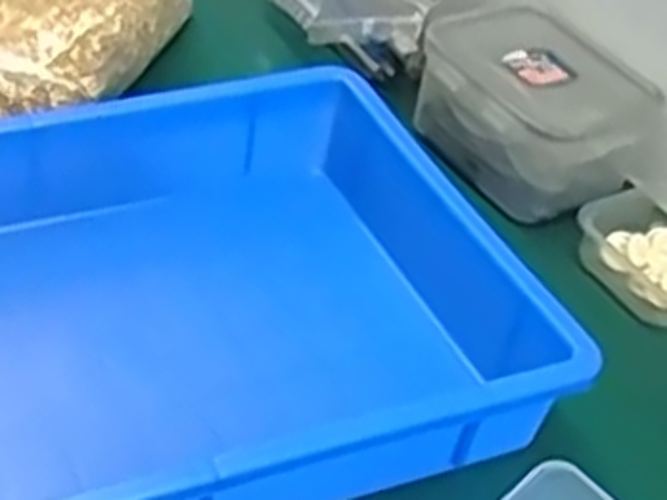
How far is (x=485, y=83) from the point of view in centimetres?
66.1

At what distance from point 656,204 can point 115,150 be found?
0.30 meters

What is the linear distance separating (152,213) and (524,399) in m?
0.23

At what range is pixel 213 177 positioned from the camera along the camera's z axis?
2.139 ft

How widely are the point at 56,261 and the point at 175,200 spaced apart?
0.08 m

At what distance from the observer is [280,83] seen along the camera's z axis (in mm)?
641

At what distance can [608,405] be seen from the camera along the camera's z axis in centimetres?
64.7

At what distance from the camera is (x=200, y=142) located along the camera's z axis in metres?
0.64

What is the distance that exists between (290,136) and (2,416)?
23.6cm

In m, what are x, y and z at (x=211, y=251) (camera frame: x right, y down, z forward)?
(-0.065, 0.001, 0.625)

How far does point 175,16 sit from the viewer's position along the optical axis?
737 mm

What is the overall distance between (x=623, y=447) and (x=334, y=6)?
1.020 ft

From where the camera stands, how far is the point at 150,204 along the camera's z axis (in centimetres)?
63.5

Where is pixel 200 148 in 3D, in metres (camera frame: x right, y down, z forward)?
(-0.073, -0.054, 0.639)

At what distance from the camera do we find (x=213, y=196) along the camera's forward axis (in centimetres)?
65.1

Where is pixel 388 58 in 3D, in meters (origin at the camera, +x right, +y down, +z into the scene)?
(0.032, -0.117, 0.755)

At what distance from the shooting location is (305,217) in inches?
26.35
